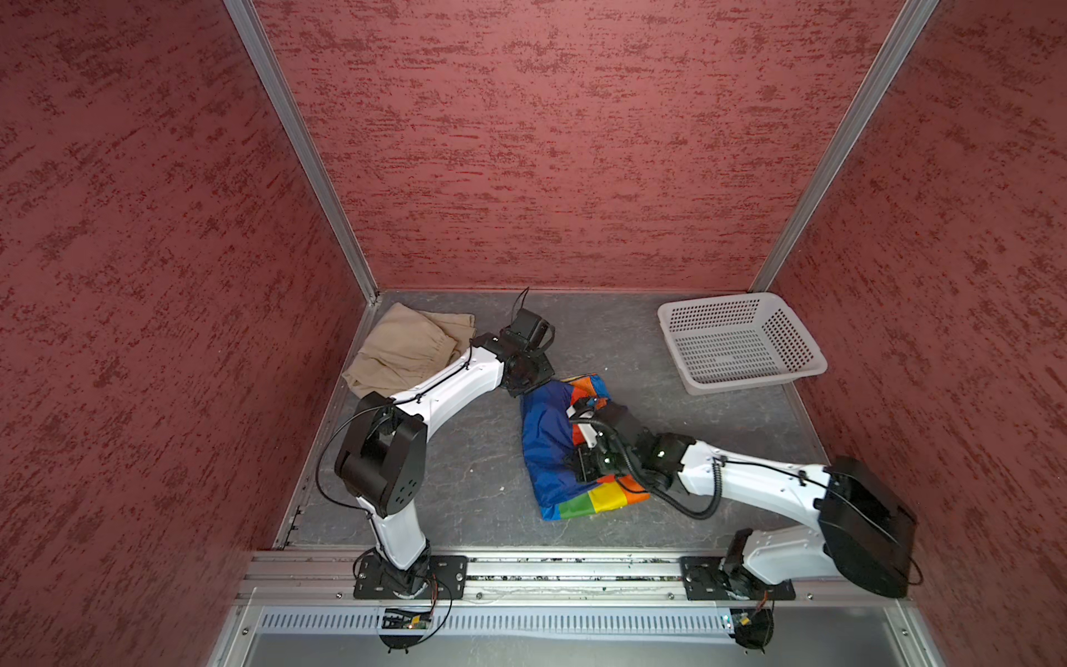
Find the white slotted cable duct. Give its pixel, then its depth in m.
(716, 619), 0.718 m
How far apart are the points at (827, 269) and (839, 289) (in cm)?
6.4
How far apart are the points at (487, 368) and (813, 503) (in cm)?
43.9
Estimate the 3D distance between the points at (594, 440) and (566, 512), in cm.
17.2
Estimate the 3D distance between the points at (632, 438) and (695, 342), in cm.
57.4
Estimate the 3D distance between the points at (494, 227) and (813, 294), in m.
0.847
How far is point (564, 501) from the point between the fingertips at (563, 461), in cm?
7.9
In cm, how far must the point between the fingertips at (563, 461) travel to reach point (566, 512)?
9.9
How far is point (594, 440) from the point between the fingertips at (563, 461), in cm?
10.4
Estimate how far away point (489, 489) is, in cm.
86.2
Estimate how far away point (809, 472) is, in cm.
47.6
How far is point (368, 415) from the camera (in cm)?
48.5
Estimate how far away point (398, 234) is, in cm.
111.4
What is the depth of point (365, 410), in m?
0.461
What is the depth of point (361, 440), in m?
0.485
